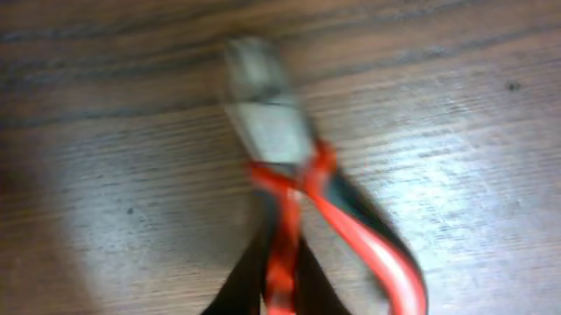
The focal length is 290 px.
Question: what's the real distance the point at 110,284 to the point at 156,95
Answer: Around 76 mm.

Question: what's the real distance the point at 445,212 to the point at 77,38
Answer: Around 113 mm.

Question: what's the real distance the point at 130,267 to the point at 148,265
Answer: Around 7 mm.

Question: Which is closer to the camera if you compare the point at 77,38 and the point at 445,212?
Answer: The point at 77,38.

Question: Who is nearer to the camera, the point at 148,265 or the point at 156,95?
Answer: The point at 156,95.

Question: distance from camera to the point at 280,132?
Answer: Around 77 mm.

Question: In this picture, how far from the camera is the point at 110,284?
Answer: Around 103 mm.

